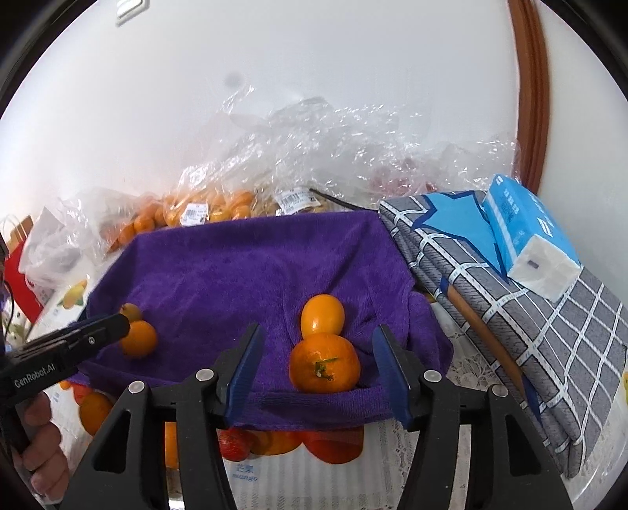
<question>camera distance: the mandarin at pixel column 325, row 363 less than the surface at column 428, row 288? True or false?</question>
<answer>True.</answer>
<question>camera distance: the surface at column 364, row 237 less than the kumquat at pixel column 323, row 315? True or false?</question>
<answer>False.</answer>
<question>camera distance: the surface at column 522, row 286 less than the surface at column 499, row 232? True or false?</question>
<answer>True.</answer>
